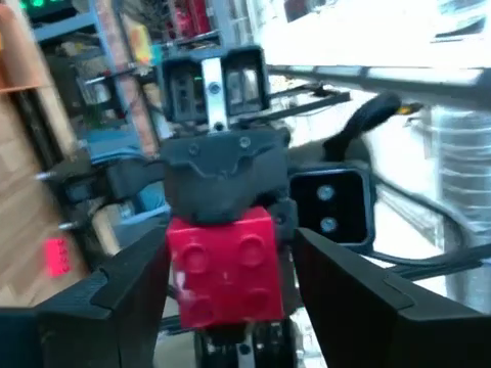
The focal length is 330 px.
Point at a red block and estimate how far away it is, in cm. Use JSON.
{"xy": [224, 256], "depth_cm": 10.2}
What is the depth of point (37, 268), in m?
0.535
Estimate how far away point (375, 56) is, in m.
3.009
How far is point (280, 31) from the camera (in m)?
4.696
